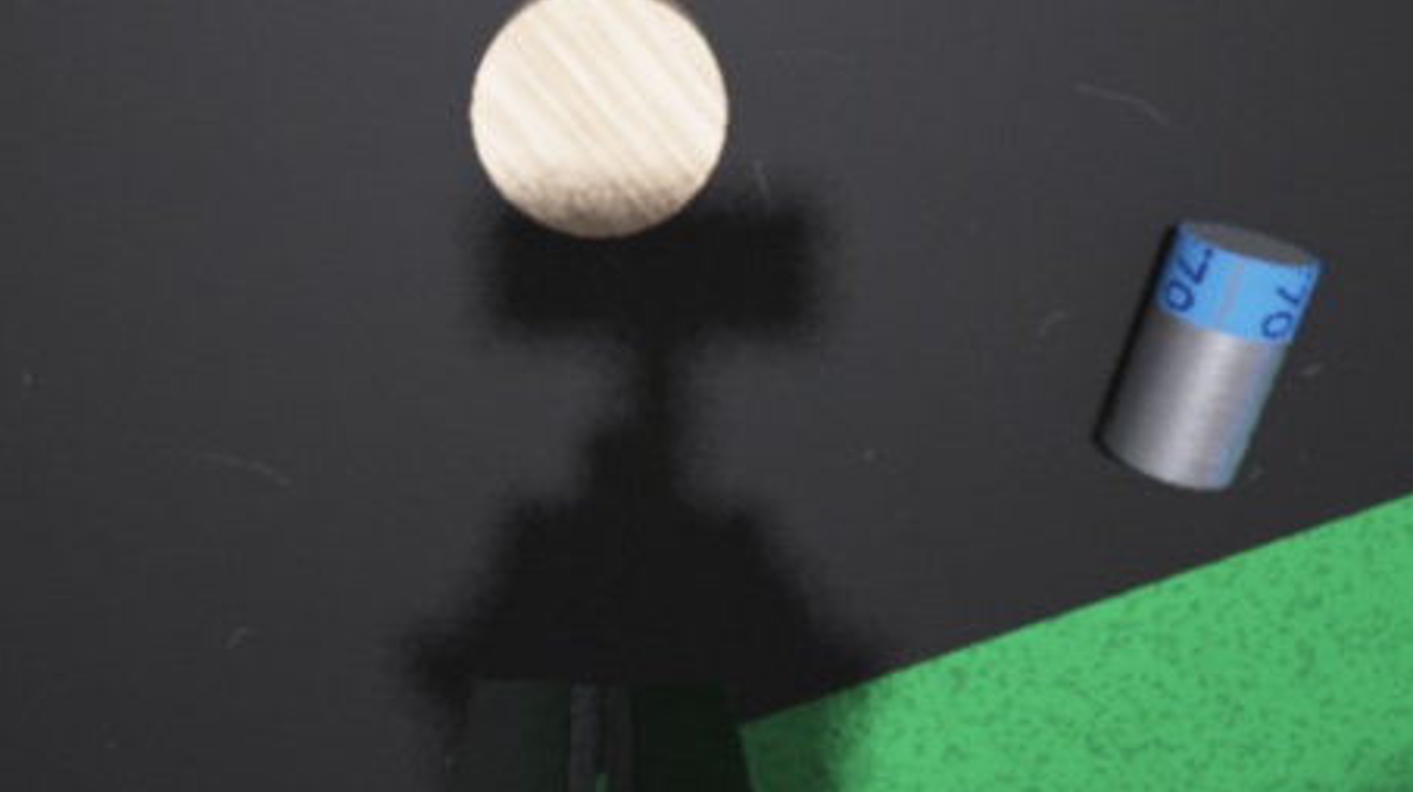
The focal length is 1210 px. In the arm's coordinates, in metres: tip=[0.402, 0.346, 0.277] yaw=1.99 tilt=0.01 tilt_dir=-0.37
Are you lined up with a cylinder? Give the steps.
Cylinder: at (600, 107)
Where the gripper would land: (617, 138)
Gap right in the image ~ -0.004 m
Gap up in the image ~ 0.008 m
Image right, in the arm's axes = (cos(yaw), sin(yaw)) = (cos(1.99), sin(1.99)) = (-0.407, 0.913)
Image up, in the arm's axes = (-sin(yaw), cos(yaw)) = (-0.913, -0.407)
Move = gap right * image right + gap up * image up = -0.004 * (-0.407, 0.913) + 0.008 * (-0.913, -0.407) = (-0.006, -0.007) m
Goal = tip + move = (0.402, 0.346) + (-0.006, -0.007) = (0.396, 0.339) m
Length of the move = sqrt((-0.006)**2 + (-0.007)**2) = 0.009 m
Lined up (within 0.02 m)? 0.009 < 0.02, so yes
